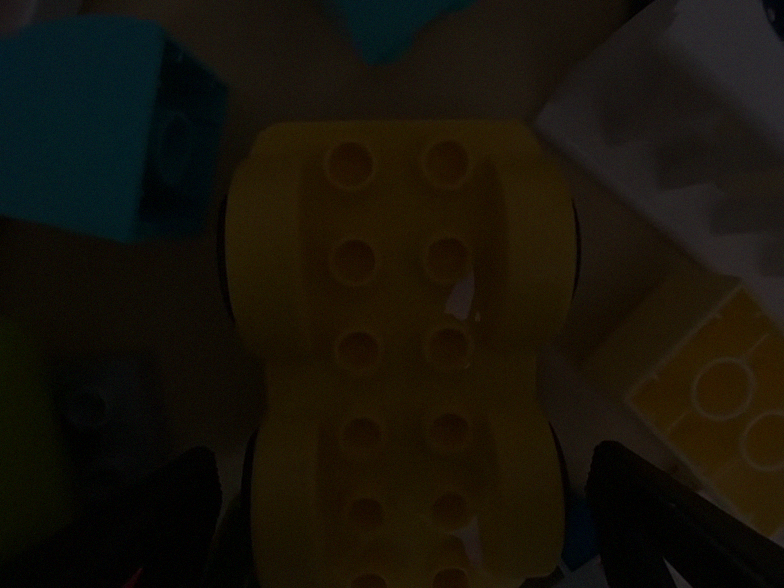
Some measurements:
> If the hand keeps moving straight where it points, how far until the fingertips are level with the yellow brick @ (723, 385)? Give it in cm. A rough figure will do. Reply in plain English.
Ignoring sideways offset, the yellow brick @ (723, 385) is ahead of the fingertips along the approach axis by 1 cm.
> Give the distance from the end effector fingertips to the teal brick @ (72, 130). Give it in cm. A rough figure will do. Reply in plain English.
The Euclidean distance from the gripper fingertips to the teal brick @ (72, 130) is 8 cm.
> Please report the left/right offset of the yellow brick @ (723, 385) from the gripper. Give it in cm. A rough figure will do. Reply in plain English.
The off-center distance of the yellow brick @ (723, 385) from the gripper centerline is 7 cm right.
